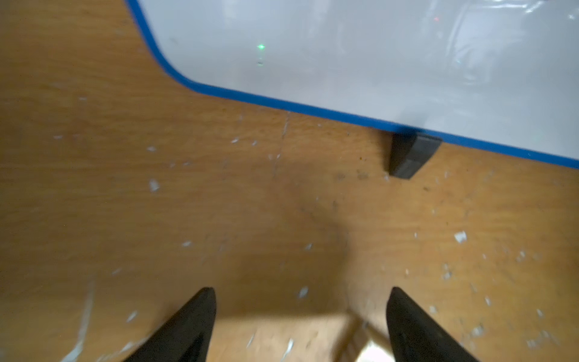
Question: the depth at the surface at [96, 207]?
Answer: about 11.4 cm

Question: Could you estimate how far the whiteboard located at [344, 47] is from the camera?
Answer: about 7.7 cm

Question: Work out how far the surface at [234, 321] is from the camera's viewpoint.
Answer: about 11.3 cm

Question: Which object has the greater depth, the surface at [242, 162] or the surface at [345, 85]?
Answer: the surface at [242, 162]

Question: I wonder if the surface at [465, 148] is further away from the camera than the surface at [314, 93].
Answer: yes

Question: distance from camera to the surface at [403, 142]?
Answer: about 11.2 cm

